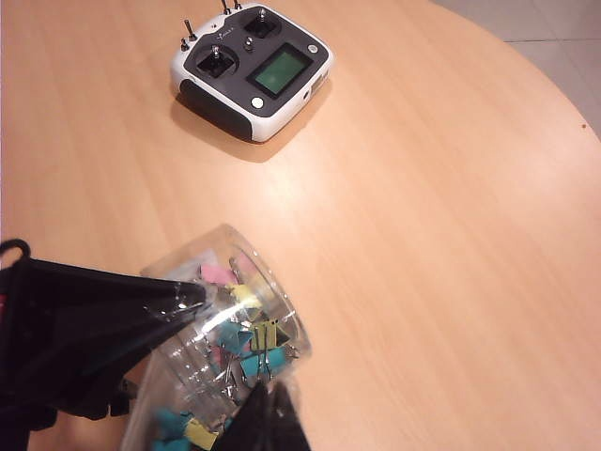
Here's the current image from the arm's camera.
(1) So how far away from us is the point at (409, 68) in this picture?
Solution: 60.3 cm.
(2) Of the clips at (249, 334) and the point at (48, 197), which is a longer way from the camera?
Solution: The point at (48, 197).
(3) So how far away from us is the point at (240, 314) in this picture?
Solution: 22.8 cm or so.
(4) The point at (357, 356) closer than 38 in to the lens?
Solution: yes
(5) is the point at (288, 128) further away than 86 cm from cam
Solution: no
